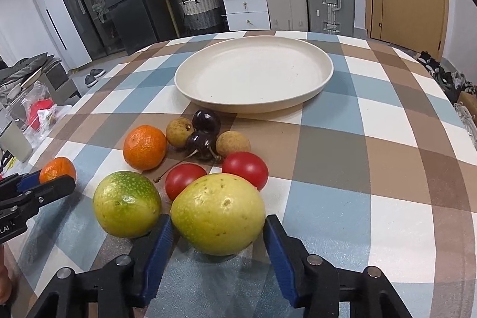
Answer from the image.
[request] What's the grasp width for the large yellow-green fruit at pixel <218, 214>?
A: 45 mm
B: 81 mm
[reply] A
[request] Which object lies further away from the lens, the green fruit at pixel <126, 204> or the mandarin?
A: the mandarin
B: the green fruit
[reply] A
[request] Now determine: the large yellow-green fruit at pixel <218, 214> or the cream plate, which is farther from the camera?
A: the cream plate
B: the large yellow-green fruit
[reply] A
